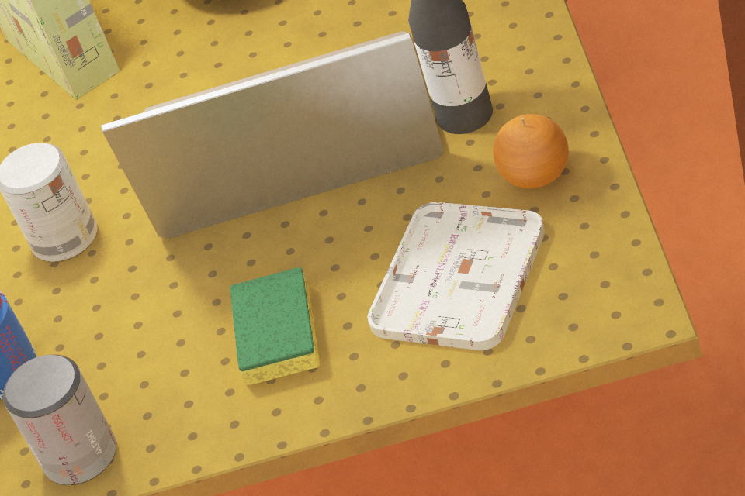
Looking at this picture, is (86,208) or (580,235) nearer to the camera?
(580,235)

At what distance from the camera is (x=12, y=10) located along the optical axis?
2.220 m

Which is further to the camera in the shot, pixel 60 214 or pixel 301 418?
pixel 60 214

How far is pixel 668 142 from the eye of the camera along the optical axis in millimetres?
3280

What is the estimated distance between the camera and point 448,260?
74.93 inches

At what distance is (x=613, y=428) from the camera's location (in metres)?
2.887

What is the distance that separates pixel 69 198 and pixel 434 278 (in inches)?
15.55

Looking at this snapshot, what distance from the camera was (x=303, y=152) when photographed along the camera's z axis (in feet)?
6.416

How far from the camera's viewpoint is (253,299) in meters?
1.895

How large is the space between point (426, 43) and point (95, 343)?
44.7 cm

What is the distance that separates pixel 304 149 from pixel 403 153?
10.8 centimetres

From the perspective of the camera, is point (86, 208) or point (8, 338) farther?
point (86, 208)

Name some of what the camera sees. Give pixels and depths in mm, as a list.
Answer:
- sponge (274,326): 1863 mm
- laptop (278,136): 1926 mm

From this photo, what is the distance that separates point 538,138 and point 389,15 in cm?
36.4

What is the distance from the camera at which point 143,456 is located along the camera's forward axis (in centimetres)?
182.5

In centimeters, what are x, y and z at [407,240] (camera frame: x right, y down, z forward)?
(3.4, -0.7, 192.8)

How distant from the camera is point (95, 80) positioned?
7.316 feet

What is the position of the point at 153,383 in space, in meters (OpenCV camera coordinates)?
(-0.213, 0.131, 1.888)
